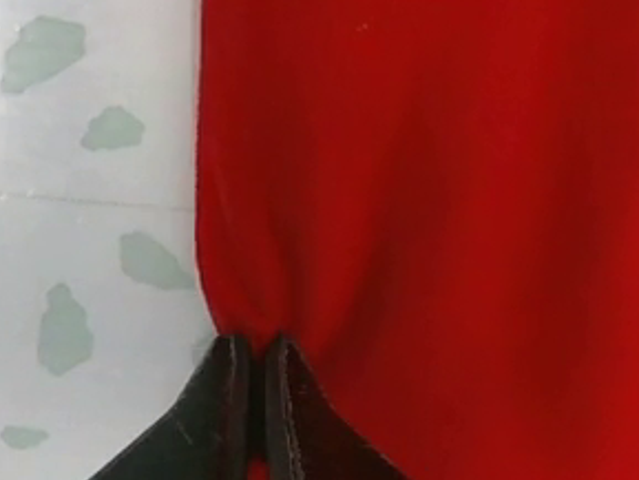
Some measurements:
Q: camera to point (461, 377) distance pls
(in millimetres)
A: 153 millimetres
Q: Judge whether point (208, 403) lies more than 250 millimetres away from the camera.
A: no
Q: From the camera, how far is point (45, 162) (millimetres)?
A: 139 millimetres
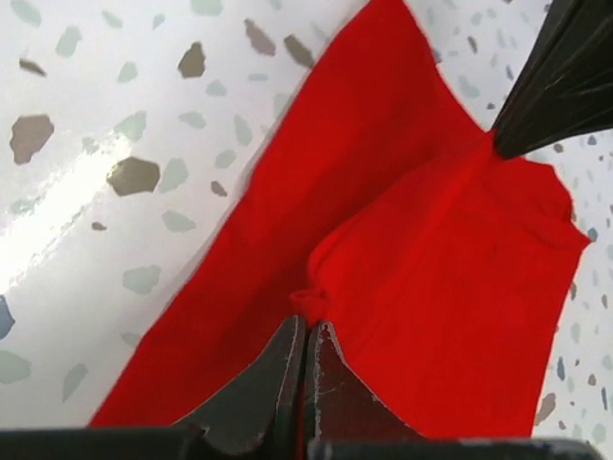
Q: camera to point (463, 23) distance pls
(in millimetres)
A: 349 millimetres
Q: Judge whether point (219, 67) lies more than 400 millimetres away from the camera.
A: no
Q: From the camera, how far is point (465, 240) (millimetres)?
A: 294 millimetres
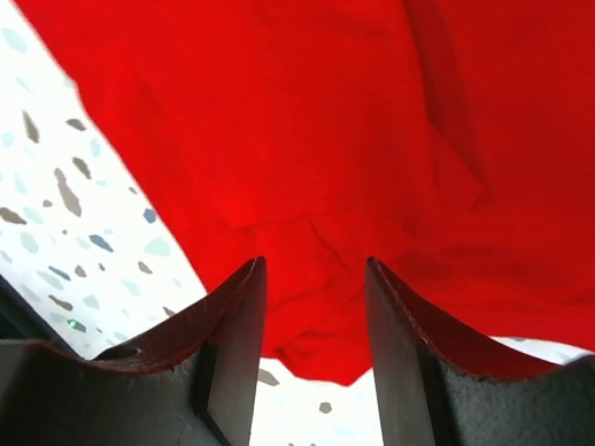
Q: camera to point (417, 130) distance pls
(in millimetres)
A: 158 millimetres
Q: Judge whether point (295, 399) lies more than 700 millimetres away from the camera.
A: no
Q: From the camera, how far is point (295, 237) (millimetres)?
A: 202 millimetres
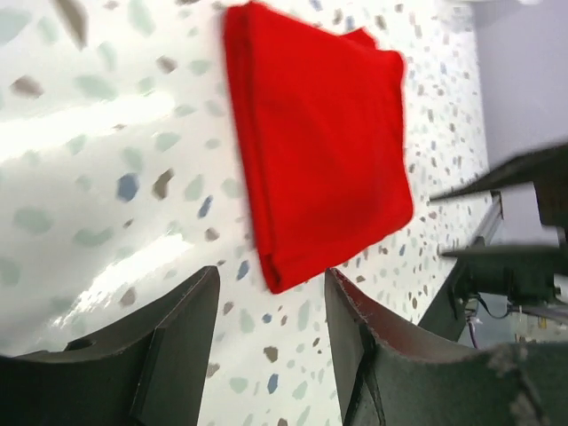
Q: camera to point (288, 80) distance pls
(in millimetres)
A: 265 millimetres
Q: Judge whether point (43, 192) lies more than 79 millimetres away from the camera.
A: yes
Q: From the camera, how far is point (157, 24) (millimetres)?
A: 210 millimetres
